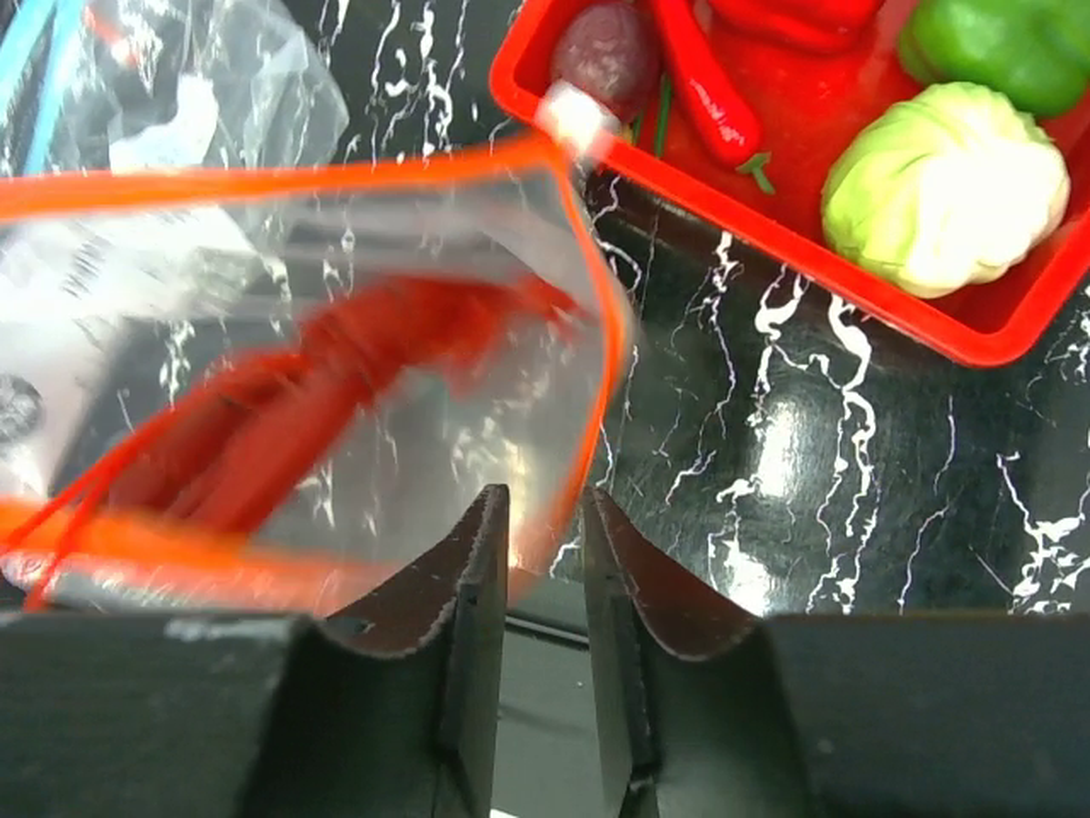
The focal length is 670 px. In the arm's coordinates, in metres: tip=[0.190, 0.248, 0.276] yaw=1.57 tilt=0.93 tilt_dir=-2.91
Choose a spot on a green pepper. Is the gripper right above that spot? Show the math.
Green pepper: at (1024, 50)
Going straight down, the gripper lands at: (683, 456)
Gap right in the picture ≈ 0.160 m
Gap up in the picture ≈ 0.181 m
Picture right, in the arm's axes = (cos(yaw), sin(yaw)) = (cos(1.57), sin(1.57)) = (0.001, 1.000)
Picture up, in the arm's axes = (-sin(yaw), cos(yaw)) = (-1.000, 0.001)
Move = gap right · picture right + gap up · picture up = 0.160 · (0.001, 1.000) + 0.181 · (-1.000, 0.001) = (-0.181, 0.160) m
Goal = tip + move = (0.190, 0.248) + (-0.181, 0.160) = (0.009, 0.408) m
Length of the move = √((-0.181)² + 0.160²) = 0.242 m
Lined up (within 0.02 m)? 0.242 ≥ 0.02, so no
